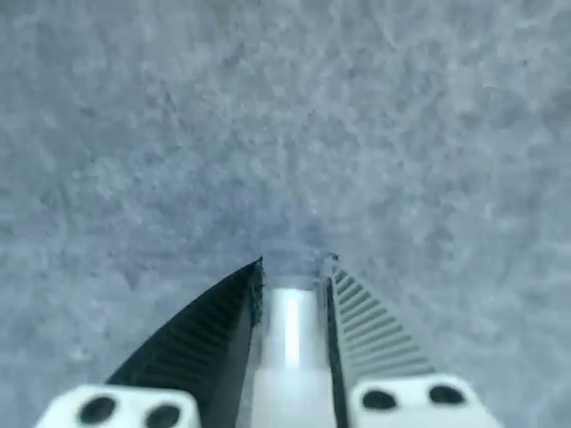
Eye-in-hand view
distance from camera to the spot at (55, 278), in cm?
13.7
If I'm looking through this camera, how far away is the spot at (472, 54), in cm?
10.1
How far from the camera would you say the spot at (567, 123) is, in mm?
101
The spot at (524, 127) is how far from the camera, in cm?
10.3
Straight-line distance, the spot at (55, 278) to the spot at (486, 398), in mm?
143
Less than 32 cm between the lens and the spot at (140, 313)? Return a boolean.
true
